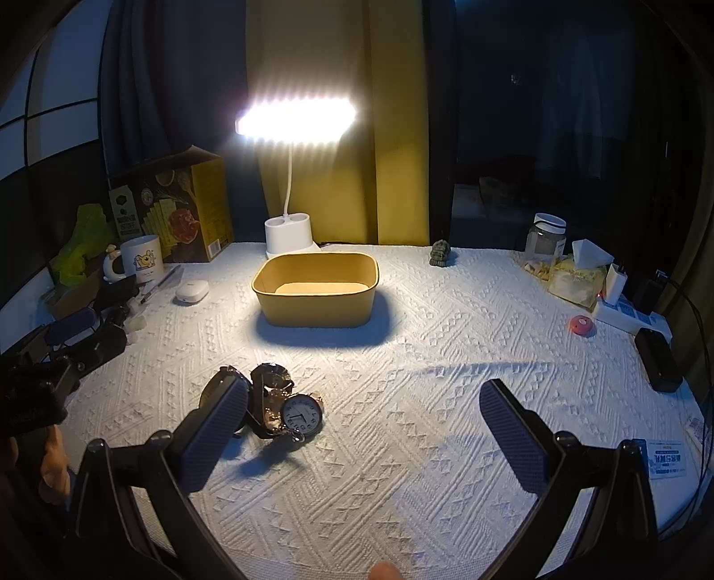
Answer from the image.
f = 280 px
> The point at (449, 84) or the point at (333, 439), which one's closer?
The point at (333, 439) sits closer.
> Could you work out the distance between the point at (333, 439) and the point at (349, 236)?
I get 44.2 cm.
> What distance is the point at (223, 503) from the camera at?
Looks like 15.8 cm.
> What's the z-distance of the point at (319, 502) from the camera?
17.0 cm.
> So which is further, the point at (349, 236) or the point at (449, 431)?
The point at (349, 236), by depth.
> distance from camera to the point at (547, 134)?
Its depth is about 41.1 cm.
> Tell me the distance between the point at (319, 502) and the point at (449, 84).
Just about 62.8 cm.
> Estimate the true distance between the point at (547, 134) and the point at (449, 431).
The distance is about 60.9 cm.
